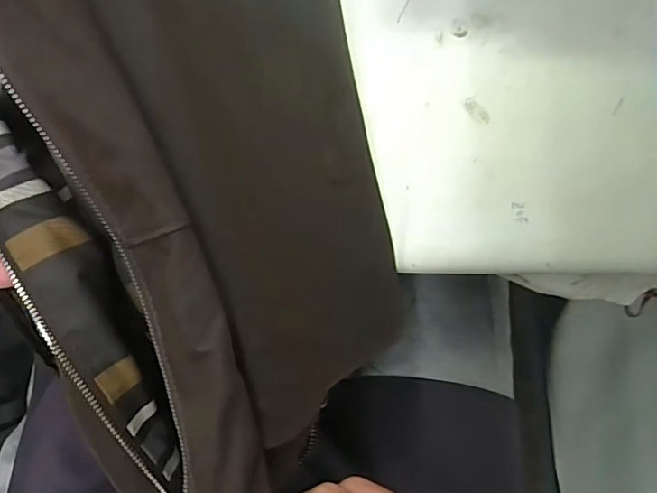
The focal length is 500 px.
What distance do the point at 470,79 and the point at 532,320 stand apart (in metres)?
0.903

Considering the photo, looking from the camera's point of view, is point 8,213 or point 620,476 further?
point 620,476

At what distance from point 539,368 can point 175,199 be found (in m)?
1.016

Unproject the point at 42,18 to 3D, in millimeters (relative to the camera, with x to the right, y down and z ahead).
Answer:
(-102, -81, 178)

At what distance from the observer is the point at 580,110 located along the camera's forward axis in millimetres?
353

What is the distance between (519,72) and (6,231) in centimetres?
31.3

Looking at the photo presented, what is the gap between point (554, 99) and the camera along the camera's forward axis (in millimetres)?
350

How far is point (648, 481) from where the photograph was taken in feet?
2.200

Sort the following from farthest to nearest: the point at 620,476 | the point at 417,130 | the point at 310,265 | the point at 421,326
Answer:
the point at 620,476
the point at 421,326
the point at 417,130
the point at 310,265

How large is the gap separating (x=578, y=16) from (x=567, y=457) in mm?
703

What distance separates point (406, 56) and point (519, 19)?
80mm

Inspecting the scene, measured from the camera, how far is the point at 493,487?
39.8cm

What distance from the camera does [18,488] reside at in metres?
0.376

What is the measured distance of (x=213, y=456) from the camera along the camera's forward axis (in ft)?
0.670

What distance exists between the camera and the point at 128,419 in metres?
0.211

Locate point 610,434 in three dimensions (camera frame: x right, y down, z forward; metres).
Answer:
(0.394, 0.267, 0.736)

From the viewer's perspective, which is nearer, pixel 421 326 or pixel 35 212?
pixel 35 212

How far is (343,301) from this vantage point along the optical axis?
0.271 meters

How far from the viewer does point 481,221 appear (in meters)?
0.329

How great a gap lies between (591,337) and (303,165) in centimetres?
62.8

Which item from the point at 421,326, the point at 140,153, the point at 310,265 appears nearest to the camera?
the point at 140,153

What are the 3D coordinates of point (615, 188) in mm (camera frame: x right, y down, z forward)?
(183, -36, 350)

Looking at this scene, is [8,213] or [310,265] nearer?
[8,213]
